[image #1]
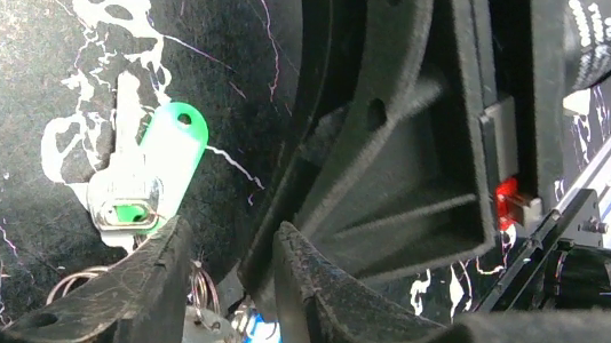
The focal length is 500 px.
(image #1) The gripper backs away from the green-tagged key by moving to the right.
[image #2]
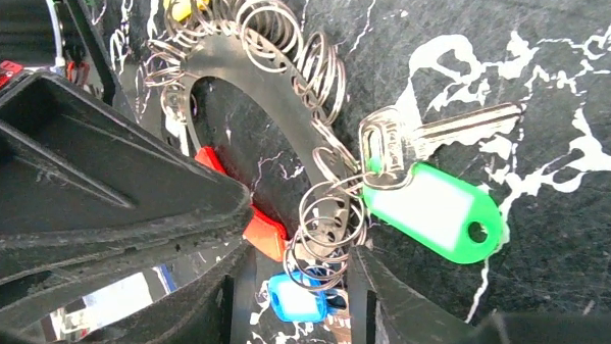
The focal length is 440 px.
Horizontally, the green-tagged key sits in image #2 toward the right.
